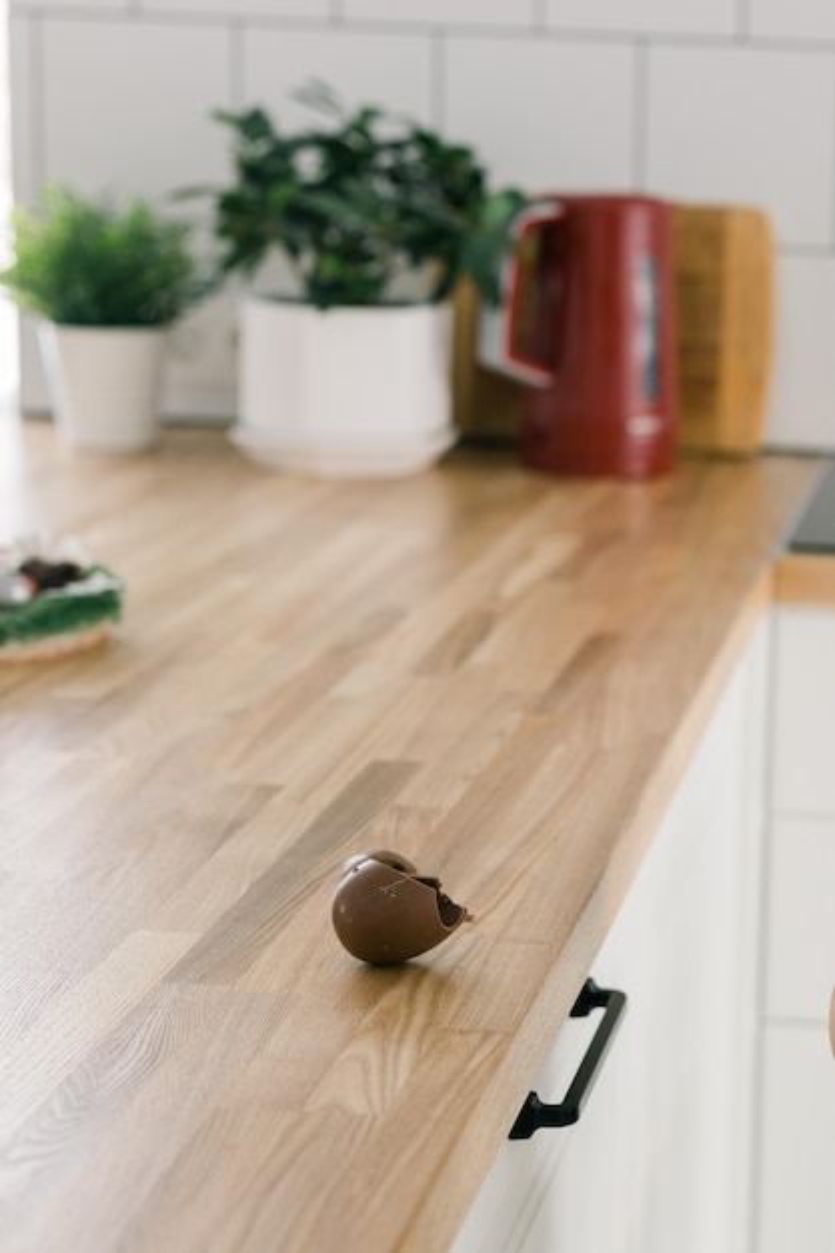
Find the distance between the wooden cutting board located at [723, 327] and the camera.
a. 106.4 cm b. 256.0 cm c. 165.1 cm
b
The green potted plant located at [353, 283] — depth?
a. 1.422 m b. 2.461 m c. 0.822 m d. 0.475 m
b
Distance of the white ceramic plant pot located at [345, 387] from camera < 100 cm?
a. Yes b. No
b
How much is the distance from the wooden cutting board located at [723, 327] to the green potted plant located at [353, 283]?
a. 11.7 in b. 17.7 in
a
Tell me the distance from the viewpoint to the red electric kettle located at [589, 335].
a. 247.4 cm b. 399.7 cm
a
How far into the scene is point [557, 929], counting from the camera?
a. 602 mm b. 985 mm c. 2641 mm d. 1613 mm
d
